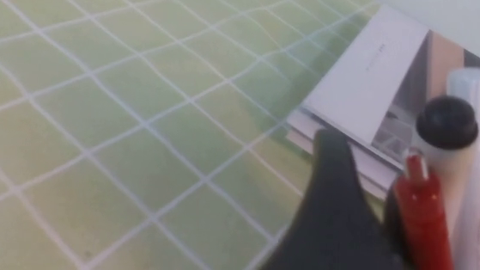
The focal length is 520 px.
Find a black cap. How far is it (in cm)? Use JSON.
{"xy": [446, 133], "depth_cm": 13.7}
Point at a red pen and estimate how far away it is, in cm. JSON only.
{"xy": [424, 222], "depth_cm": 14.2}
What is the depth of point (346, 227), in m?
0.073
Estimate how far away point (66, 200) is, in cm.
23.8
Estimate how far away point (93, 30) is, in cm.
34.5
